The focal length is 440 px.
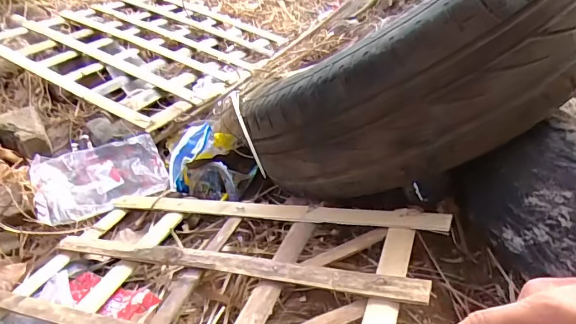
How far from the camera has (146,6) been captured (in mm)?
1239

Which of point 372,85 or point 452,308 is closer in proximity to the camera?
point 372,85

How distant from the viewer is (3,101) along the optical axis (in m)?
0.949

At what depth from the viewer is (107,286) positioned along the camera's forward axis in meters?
0.581

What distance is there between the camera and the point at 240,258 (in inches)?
21.33

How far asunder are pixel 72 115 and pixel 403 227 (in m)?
0.729

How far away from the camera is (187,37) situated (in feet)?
3.629

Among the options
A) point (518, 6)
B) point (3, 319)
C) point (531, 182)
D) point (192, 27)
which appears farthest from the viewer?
point (192, 27)

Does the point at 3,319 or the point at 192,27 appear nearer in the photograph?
the point at 3,319

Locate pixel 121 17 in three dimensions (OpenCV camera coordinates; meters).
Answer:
(-0.437, -0.381, 1.162)

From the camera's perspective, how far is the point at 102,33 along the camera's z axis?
1067 mm

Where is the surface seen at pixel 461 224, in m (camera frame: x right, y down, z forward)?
(0.253, 0.091, 0.648)

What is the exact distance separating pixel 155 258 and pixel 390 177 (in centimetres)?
32.4

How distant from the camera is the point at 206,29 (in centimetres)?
115.8

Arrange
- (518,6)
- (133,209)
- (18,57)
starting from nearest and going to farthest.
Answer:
(518,6) < (133,209) < (18,57)

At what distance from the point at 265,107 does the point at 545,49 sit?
32.5 cm

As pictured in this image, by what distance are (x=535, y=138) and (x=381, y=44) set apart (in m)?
0.208

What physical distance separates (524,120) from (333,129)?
0.211 meters

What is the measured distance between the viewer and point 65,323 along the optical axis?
0.510 m

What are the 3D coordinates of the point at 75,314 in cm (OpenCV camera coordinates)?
(-24.8, 17.8, 51.6)

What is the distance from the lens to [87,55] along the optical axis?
972 millimetres

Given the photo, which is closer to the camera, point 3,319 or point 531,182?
point 531,182

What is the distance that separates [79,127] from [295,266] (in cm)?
60.4
